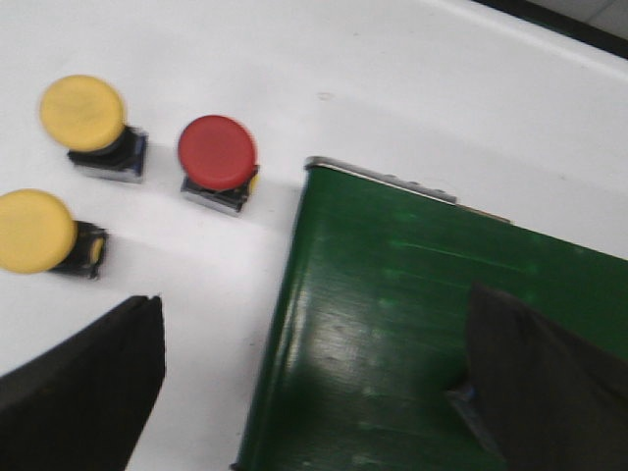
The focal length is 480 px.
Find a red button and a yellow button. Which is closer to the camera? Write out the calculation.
Red button: pixel (217, 147), depth ≈ 23.9 cm
Yellow button: pixel (37, 226), depth ≈ 21.3 cm
Depths: 21.3 < 23.9
Answer: yellow button
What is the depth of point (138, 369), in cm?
10.1
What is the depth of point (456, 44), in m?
0.367
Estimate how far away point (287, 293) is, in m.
0.236
